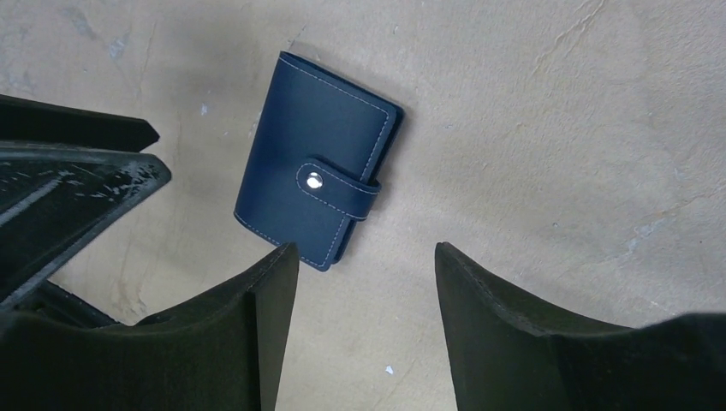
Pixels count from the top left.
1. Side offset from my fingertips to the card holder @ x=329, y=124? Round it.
left by 2 cm
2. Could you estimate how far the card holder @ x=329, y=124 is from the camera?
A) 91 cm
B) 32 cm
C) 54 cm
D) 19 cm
D
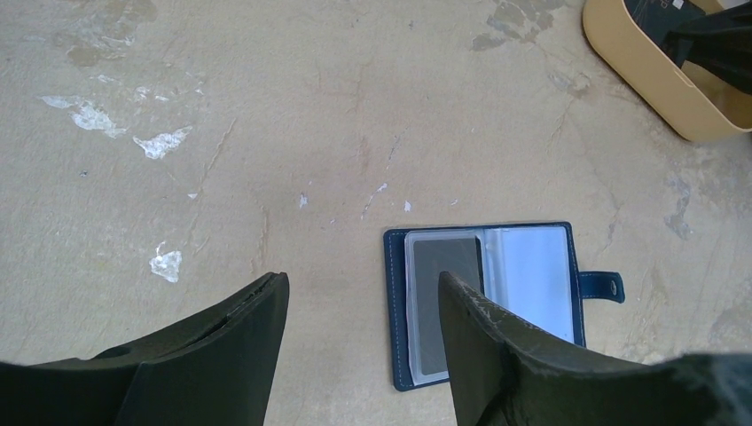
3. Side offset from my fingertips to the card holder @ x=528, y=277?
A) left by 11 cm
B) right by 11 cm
B
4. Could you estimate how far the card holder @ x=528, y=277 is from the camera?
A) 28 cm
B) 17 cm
A
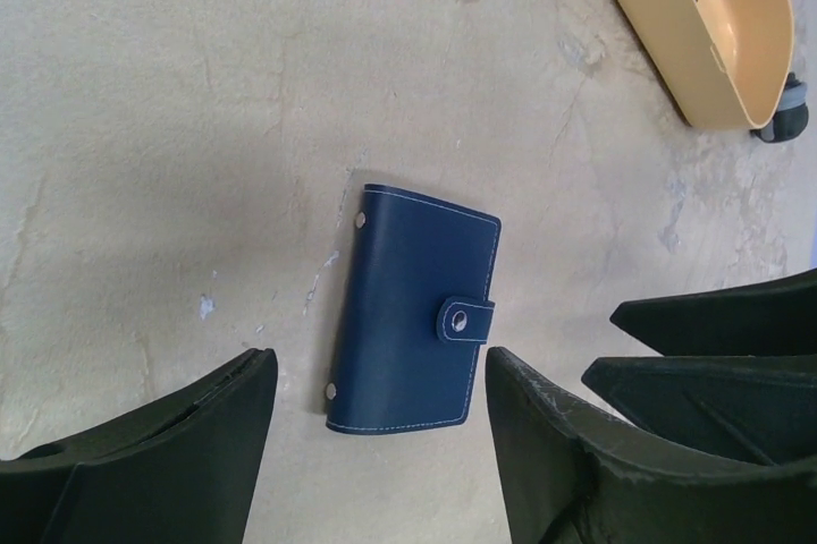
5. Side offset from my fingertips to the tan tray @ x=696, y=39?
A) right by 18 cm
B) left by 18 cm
A
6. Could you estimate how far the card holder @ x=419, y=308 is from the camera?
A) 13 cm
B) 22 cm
B
